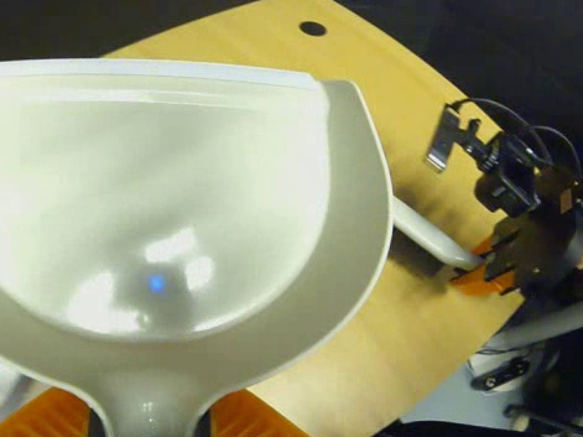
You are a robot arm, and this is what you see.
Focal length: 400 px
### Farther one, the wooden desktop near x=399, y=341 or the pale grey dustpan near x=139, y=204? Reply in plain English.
From the camera's viewpoint, the farther of the wooden desktop near x=399, y=341 and the pale grey dustpan near x=139, y=204 is the wooden desktop.

